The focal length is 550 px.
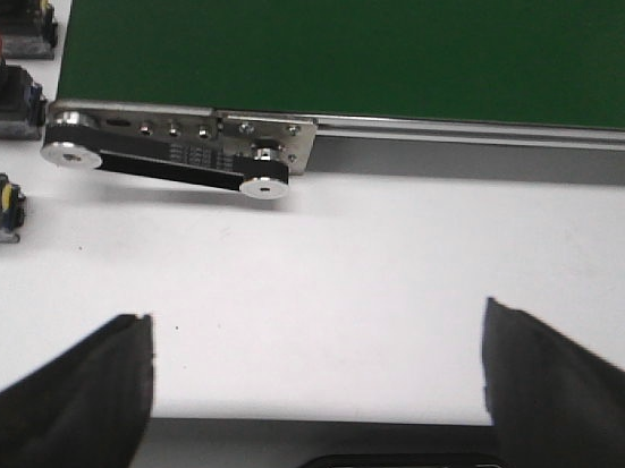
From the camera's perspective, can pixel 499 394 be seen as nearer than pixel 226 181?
Yes

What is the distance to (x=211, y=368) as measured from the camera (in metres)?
0.306

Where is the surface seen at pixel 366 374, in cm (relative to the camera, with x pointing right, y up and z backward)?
(3.0, -7.8, -31.3)

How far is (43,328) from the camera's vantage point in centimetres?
30.3

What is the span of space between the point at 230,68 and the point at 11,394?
0.233 metres

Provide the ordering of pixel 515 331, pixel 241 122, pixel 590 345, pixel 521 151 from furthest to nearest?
pixel 521 151, pixel 590 345, pixel 241 122, pixel 515 331

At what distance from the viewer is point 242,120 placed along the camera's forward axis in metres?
0.280

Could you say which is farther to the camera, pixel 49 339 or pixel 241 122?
pixel 49 339

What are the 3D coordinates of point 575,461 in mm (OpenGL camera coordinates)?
(40, -34, -85)

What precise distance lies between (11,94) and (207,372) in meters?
0.184

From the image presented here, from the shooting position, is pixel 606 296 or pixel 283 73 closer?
pixel 283 73

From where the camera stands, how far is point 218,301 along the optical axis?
0.317 metres

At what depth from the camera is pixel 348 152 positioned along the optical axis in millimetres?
353

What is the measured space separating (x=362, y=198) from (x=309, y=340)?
9.3 cm

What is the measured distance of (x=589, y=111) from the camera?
297 millimetres

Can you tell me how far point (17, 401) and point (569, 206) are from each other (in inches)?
13.62

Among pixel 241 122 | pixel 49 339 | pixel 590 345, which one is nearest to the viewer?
pixel 241 122

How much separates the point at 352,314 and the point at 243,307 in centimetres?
6.3

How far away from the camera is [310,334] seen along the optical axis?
316 millimetres

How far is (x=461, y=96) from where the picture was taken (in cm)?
29.2

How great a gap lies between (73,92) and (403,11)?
0.178m

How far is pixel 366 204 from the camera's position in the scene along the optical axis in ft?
1.130

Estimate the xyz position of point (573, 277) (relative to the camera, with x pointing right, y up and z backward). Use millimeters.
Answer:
(159, -26, -341)
